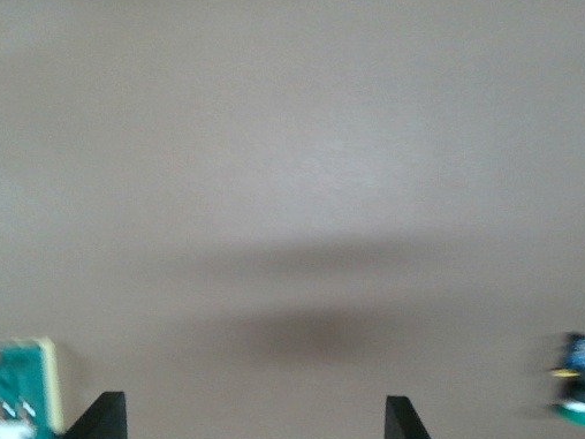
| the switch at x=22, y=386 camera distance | 41.5 centimeters |
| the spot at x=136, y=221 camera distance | 44.5 centimeters |
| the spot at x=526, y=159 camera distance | 41.1 centimeters |
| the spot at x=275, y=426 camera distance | 44.0 centimeters |
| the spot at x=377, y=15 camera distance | 42.0 centimeters |
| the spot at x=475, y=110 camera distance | 41.4 centimeters |
